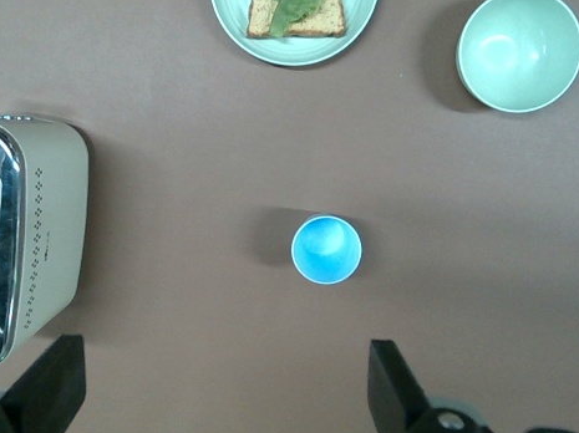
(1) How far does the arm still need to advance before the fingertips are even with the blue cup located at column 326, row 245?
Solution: 43.3 cm
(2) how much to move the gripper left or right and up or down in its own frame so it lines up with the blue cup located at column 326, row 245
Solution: Right 9.5 cm; down 5.3 cm
